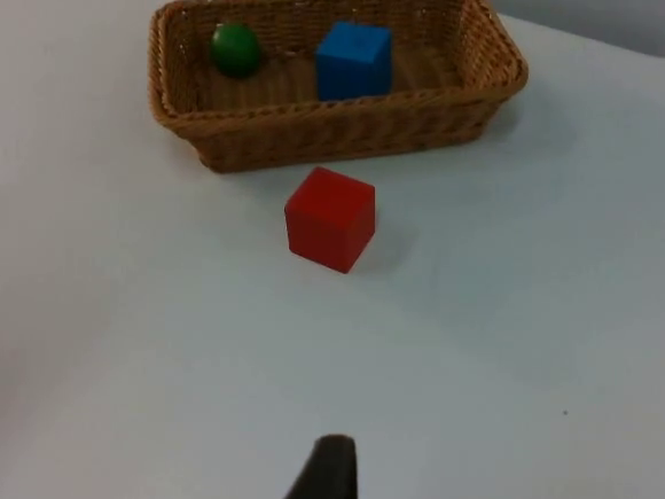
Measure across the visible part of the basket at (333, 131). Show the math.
Actual span ≈ 29.0 cm
Edge pixels: (148, 86), (523, 86)
Span in pixels = 523 − 148 = 375 px
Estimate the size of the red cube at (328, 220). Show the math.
Actual span ≈ 6.6 cm
Edge pixels: (312, 261), (347, 177)
Span in pixels = √((347 − 312)² + (261 − 177)²) = 91 px
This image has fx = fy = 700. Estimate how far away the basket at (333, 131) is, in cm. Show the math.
Depth = focal length × actual span ÷ span in pixels = 700 × 29.0 ÷ 375 = 54.1 cm
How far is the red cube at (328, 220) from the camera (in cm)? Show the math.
Depth = focal length × actual span ÷ span in pixels = 700 × 6.6 ÷ 91 = 50.8 cm
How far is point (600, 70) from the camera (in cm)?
67.7
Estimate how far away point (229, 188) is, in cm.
56.8
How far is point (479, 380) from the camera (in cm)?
45.1
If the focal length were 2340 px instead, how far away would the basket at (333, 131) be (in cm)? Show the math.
Depth = focal length × actual span ÷ span in pixels = 2340 × 29.0 ÷ 375 = 181.0 cm
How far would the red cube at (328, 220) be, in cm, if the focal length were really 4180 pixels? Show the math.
Depth = focal length × actual span ÷ span in pixels = 4180 × 6.6 ÷ 91 = 303.2 cm
